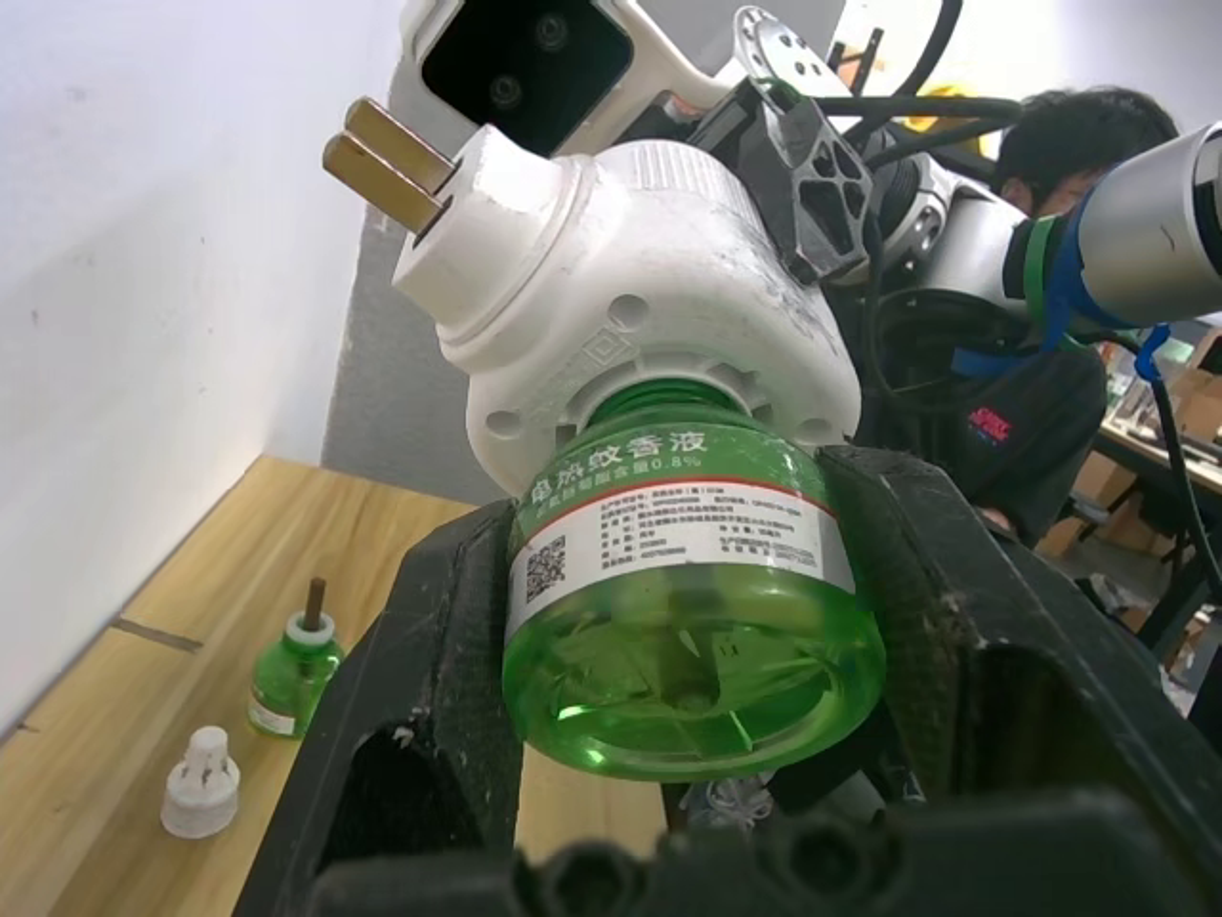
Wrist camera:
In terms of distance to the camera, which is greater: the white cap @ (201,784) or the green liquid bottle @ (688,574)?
white cap

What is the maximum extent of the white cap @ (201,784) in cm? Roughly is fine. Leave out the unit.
4

